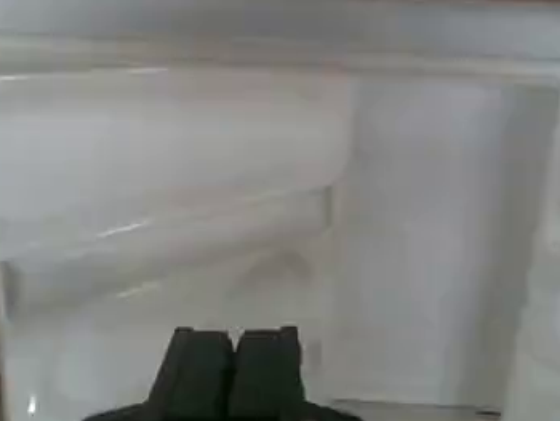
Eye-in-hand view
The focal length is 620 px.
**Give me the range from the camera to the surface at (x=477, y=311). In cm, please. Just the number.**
37.6

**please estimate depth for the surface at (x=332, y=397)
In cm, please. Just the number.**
40.0

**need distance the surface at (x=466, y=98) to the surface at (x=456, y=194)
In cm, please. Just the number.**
5.5

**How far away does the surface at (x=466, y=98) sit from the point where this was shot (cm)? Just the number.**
33.2

